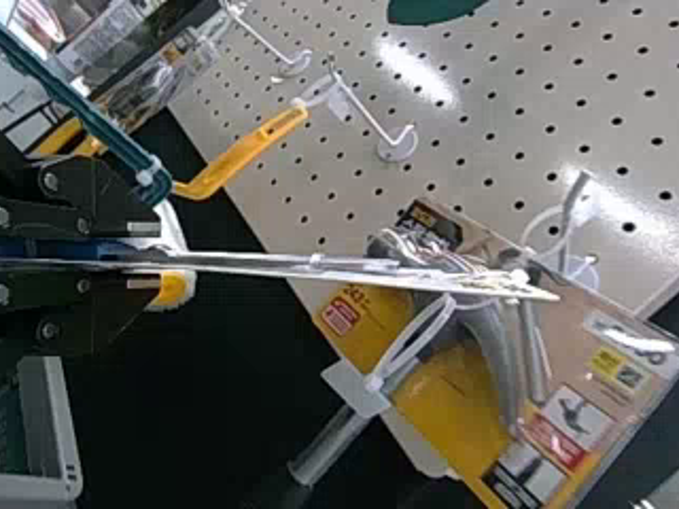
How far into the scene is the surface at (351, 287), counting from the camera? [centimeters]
24.6
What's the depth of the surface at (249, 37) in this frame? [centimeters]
54.7
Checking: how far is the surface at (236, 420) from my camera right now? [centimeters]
32.4
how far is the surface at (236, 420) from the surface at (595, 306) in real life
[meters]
0.244
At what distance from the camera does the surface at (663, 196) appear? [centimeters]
27.4
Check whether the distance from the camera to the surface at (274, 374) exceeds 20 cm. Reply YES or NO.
YES
